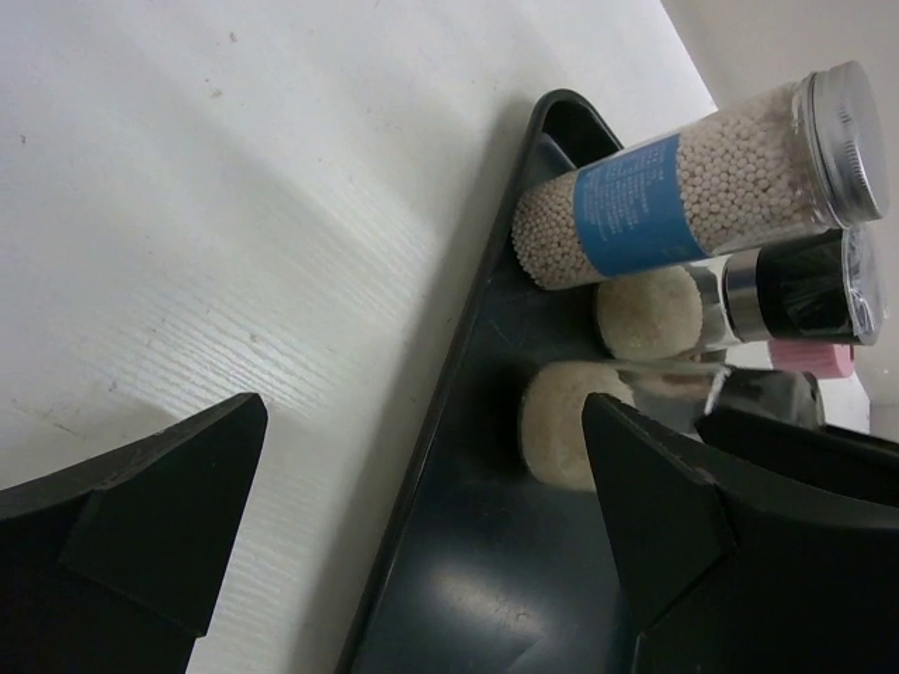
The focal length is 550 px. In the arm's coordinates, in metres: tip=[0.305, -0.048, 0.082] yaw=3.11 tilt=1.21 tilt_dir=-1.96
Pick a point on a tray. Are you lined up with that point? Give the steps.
Tray: pixel (495, 579)
Spot straight below the gripper: (297, 416)
Error right in the image ≈ 0.105 m
Error up in the image ≈ -0.073 m
Image right, in the arm's axes = (cos(yaw), sin(yaw)) = (cos(3.11), sin(3.11)) = (-1.000, 0.032)
Image up, in the arm's axes = (-sin(yaw), cos(yaw)) = (-0.032, -1.000)
Move = error right × image right + error up × image up = 0.105 × (-1.000, 0.032) + (-0.073) × (-0.032, -1.000) = (-0.103, 0.076) m
New position = tip + move = (0.305, -0.048) + (-0.103, 0.076) = (0.202, 0.028) m
Length of the move = √((-0.103)² + 0.076²) = 0.128 m
Lined up (within 0.02 m)? 0.128 ≥ 0.02, so no
